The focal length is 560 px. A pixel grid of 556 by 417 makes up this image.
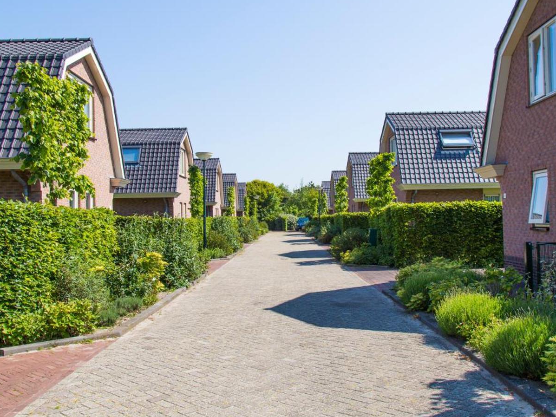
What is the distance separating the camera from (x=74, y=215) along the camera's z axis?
1006 centimetres

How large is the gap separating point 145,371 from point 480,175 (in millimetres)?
11640

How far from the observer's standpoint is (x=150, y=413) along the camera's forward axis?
5.29 m

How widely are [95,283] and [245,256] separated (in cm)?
1754

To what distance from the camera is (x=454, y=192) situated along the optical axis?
84.6ft

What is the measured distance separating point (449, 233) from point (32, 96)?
491 inches

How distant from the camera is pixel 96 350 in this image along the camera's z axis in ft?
25.8

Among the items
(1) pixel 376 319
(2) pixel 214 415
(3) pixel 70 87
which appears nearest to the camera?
(2) pixel 214 415

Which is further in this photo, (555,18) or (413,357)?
(555,18)

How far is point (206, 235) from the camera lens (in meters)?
26.2

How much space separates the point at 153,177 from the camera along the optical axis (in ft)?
95.3

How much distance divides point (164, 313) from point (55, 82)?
5.04 m

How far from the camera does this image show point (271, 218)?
74093 mm

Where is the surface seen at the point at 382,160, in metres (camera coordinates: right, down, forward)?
(4.59, -2.10, 24.63)

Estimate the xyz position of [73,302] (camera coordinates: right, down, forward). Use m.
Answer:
(-3.10, 1.43, 8.64)

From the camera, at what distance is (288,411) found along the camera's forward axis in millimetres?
5230

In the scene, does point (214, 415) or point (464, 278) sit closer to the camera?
point (214, 415)

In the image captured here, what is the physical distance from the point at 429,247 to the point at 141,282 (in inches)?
381

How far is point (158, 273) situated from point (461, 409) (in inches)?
321

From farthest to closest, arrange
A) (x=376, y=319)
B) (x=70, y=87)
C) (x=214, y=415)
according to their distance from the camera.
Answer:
(x=70, y=87) → (x=376, y=319) → (x=214, y=415)

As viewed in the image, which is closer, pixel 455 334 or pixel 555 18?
pixel 455 334

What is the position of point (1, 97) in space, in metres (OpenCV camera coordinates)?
(-6.70, -2.70, 13.68)

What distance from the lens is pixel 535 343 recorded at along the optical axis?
19.0ft
